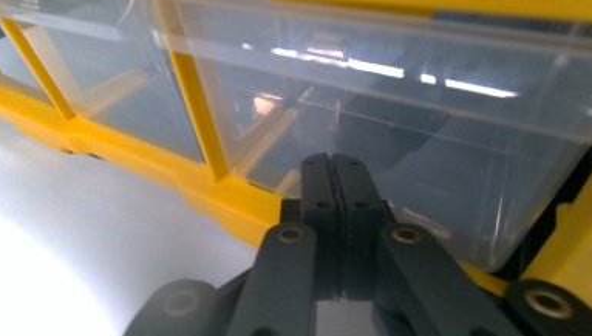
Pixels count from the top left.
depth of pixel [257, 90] 0.115m
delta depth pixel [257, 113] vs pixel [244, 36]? 0.033m
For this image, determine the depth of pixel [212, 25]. 0.093m
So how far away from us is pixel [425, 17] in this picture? 0.065m
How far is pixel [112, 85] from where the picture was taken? 0.161m
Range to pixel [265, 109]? 0.120m
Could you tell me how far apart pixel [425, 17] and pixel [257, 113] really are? 0.070m
